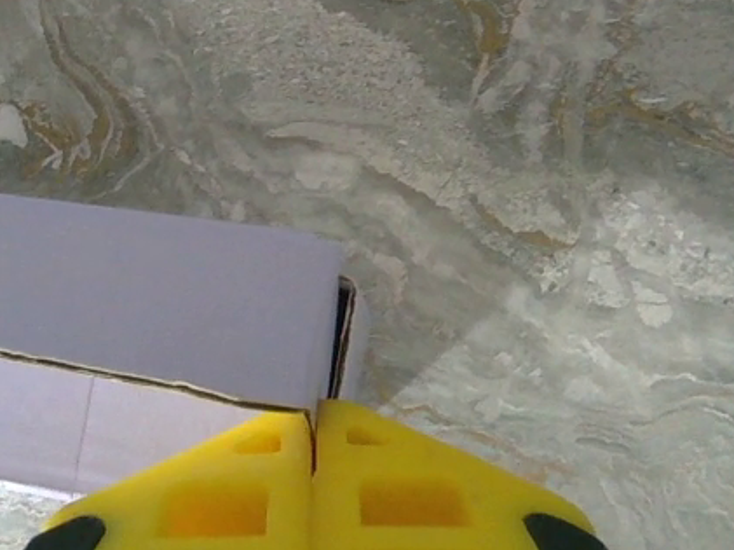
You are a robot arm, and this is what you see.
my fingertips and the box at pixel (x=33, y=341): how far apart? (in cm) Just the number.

4.0

